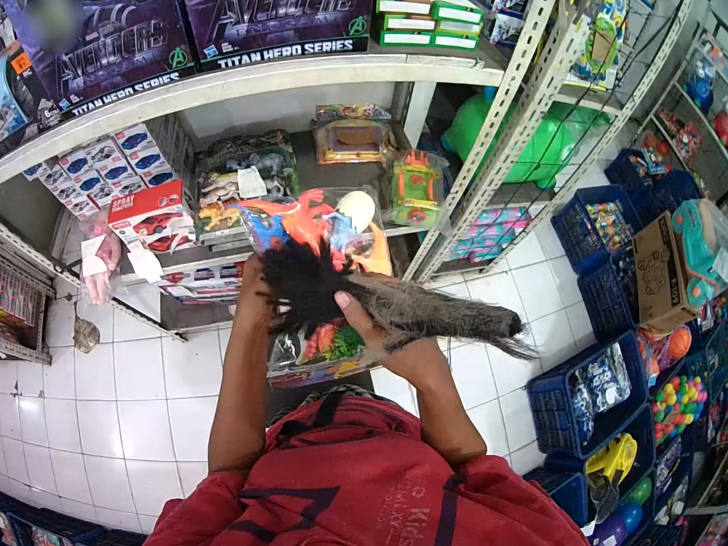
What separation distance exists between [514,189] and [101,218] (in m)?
1.203

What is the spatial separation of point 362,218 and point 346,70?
18.1cm

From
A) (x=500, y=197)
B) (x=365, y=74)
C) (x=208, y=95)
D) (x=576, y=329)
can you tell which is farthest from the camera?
(x=576, y=329)

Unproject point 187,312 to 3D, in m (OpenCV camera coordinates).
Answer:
(-0.725, 0.170, 1.169)

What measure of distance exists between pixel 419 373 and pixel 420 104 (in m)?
0.875

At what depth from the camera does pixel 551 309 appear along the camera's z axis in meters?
1.634

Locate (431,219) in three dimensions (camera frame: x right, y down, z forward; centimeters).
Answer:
(16.0, -12.3, 72.6)

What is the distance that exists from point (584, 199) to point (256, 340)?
1.841m

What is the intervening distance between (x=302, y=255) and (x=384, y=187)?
51.1cm

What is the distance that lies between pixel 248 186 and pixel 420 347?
0.510 m

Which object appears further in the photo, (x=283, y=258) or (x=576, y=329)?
(x=576, y=329)

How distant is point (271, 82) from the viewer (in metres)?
0.308

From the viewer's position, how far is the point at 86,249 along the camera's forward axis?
22.60 inches

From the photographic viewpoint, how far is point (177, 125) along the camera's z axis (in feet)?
2.224

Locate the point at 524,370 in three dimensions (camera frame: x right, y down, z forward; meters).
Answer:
(0.827, 0.498, 1.425)

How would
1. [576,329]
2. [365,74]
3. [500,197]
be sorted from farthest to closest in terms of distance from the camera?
1. [576,329]
2. [500,197]
3. [365,74]

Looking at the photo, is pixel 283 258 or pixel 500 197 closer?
pixel 283 258

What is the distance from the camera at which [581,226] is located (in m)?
1.582

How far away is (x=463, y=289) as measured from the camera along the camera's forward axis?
1.573 metres

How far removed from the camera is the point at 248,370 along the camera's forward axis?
0.325 meters

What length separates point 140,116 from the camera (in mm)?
280

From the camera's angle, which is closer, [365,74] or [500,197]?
[365,74]

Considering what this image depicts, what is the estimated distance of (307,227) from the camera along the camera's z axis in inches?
13.25
